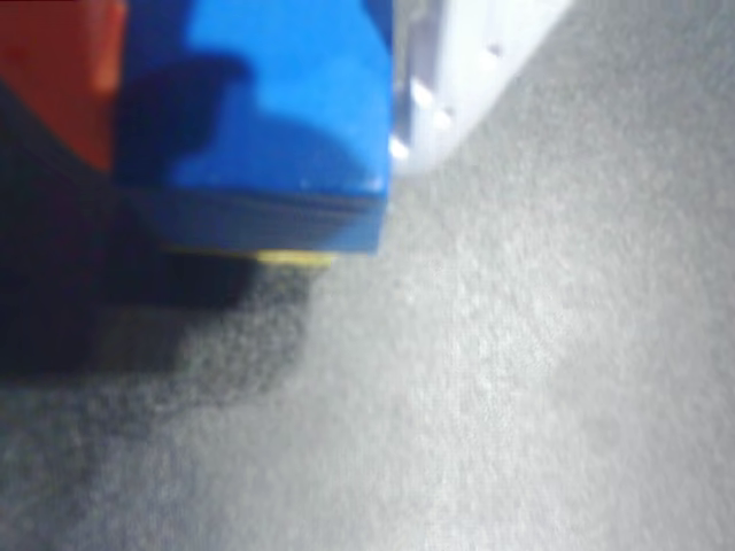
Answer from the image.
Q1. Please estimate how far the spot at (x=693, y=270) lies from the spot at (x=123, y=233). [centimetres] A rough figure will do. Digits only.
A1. 7

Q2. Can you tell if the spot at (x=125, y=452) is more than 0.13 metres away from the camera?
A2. no

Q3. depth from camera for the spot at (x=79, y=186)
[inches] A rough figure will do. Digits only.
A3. 3

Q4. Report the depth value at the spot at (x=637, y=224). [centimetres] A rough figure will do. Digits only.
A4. 10

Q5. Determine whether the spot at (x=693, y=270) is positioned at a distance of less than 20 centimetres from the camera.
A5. yes

